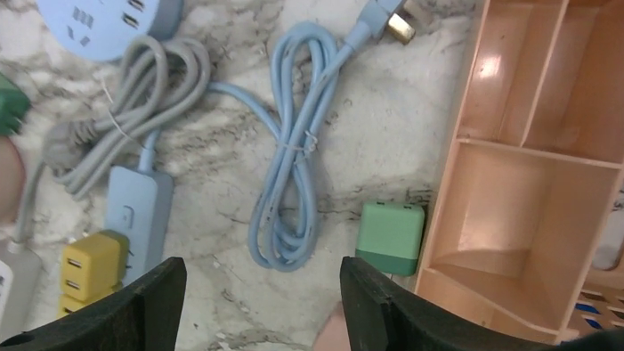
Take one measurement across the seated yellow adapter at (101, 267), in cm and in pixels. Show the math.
Physical size ≈ 4.8 cm
Edge pixels: (60, 262), (125, 270)
Apparent size = √((125 − 60)² + (270 − 262)²) = 65 px
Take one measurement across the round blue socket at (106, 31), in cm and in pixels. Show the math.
Physical size ≈ 9.5 cm
Edge pixels: (51, 31), (175, 31)
Apparent size = 175 − 51 = 124 px
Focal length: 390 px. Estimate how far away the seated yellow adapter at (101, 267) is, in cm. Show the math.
Distance from the camera = focal length × physical size ÷ apparent size = 390 × 4.8 ÷ 65 = 28.8 cm
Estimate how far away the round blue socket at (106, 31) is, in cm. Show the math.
Distance from the camera = focal length × physical size ÷ apparent size = 390 × 9.5 ÷ 124 = 29.9 cm
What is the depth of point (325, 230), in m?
0.29
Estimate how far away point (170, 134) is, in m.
0.31
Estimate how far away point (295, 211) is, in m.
0.30
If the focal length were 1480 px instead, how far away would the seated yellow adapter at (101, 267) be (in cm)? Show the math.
Distance from the camera = focal length × physical size ÷ apparent size = 1480 × 4.8 ÷ 65 = 109.3 cm
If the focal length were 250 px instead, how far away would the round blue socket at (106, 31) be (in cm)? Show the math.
Distance from the camera = focal length × physical size ÷ apparent size = 250 × 9.5 ÷ 124 = 19.2 cm
